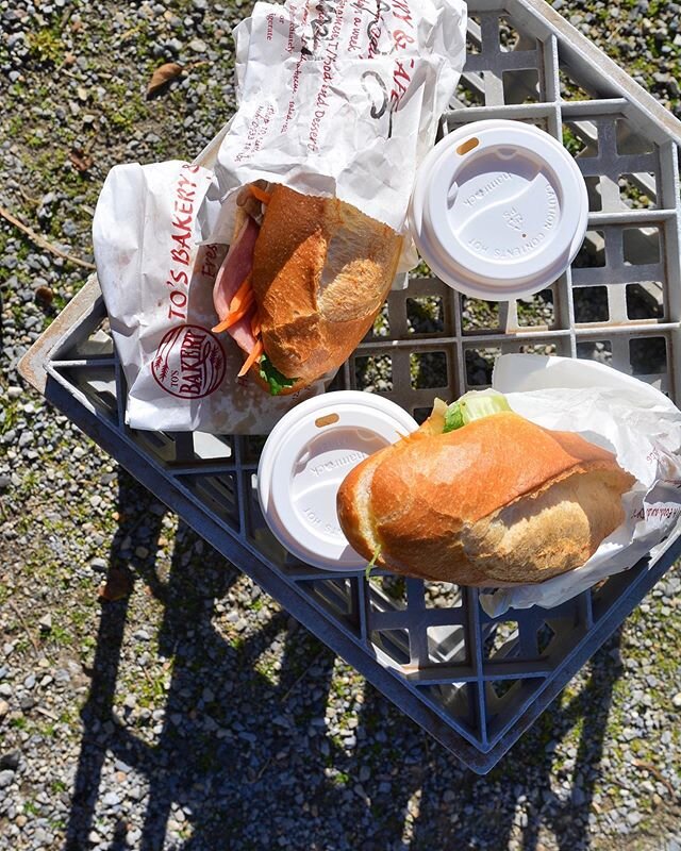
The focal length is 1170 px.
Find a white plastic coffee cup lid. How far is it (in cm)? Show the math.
Pixel: (499, 209)
Endpoints: (484, 298), (512, 121)
Span in the image = √((512 − 484)² + (298 − 121)²) = 179 px
Real span ≈ 9.3 cm
Depth = focal length × real span / span in the image = 1170 × 9.3 / 179 = 60.8 cm
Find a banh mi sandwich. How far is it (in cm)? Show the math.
Pixel: (482, 497)
Endpoints: (337, 505), (629, 488)
Span in the image = √((629 − 337)² + (505 − 488)²) = 292 px
Real span ≈ 13.9 cm
Depth = focal length × real span / span in the image = 1170 × 13.9 / 292 = 55.7 cm
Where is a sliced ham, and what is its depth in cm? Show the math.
Pixel: (235, 281)
Endpoints: (234, 340), (247, 216)
Span in the image = √((247 − 234)² + (340 − 216)²) = 125 px
Real span ≈ 6.4 cm
Depth = focal length × real span / span in the image = 1170 × 6.4 / 125 = 59.9 cm
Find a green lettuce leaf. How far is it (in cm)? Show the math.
Pixel: (474, 409)
Endpoints: (445, 420), (504, 396)
Span in the image = √((504 − 445)² + (420 − 396)²) = 64 px
Real span ≈ 3.2 cm
Depth = focal length × real span / span in the image = 1170 × 3.2 / 64 = 58.5 cm
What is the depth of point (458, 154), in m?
0.60
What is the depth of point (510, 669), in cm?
67.7
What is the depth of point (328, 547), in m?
0.61
